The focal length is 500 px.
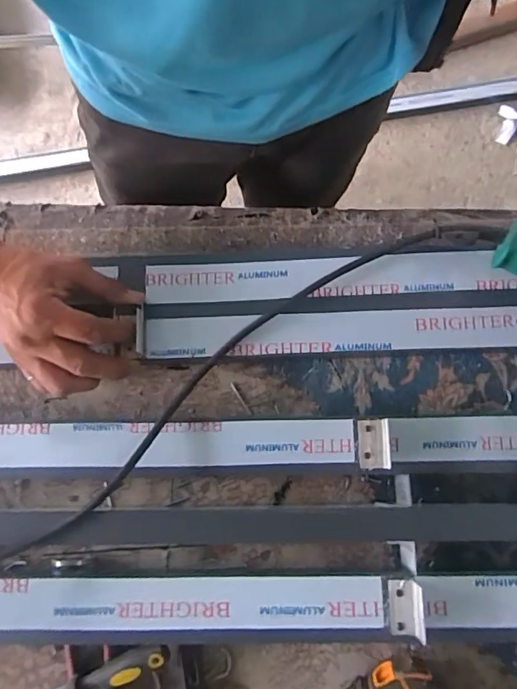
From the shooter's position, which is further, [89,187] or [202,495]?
[89,187]

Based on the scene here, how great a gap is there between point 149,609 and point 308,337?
0.853 feet

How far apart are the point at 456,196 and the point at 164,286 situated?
1.131 m

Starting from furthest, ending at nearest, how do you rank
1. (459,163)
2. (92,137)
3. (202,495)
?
(459,163) > (92,137) > (202,495)

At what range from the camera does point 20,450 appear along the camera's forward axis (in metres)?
0.445

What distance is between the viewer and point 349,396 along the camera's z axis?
1.522 ft

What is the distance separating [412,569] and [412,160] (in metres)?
1.256

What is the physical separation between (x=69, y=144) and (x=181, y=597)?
53.76 inches

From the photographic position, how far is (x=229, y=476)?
45.0 centimetres

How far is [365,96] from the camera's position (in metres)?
0.443

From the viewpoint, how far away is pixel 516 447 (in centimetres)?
42.4

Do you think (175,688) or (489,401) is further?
(489,401)

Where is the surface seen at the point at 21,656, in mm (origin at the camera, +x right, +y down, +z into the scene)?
(-202, 267, 424)

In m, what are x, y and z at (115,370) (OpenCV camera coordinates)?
(-0.121, 0.022, 0.420)

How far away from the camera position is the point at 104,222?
49.5 centimetres

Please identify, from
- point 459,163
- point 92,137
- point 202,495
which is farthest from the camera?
point 459,163

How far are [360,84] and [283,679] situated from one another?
515 mm

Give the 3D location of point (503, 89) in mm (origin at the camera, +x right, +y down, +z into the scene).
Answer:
(706, -736, 1429)

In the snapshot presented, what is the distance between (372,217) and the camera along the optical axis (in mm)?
495

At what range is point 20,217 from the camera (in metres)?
0.497

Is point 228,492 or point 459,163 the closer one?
point 228,492

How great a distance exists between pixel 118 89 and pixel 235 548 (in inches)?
16.33

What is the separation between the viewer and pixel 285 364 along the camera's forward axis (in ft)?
1.546
